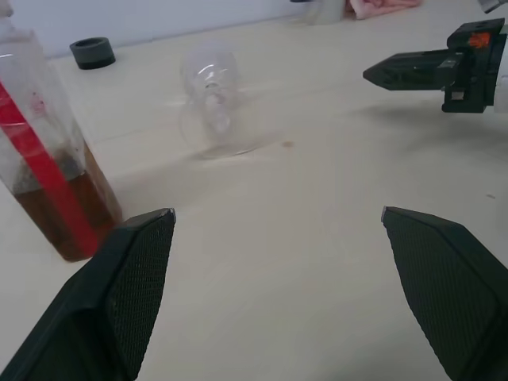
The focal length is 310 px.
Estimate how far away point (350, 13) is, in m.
0.627
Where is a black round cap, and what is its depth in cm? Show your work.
Location: (92, 51)
Endpoints: (75, 59), (111, 47)
Apparent size = sqrt((111 - 75)^2 + (59 - 47)^2) = 38 px
Physical size ≈ 6.1 cm
Distance = focal length * physical size / apparent size = 310 * 6.1 / 38 = 49.8 cm
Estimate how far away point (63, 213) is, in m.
0.189
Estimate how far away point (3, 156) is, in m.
0.160
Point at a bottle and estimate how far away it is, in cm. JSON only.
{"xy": [50, 171], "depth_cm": 17.3}
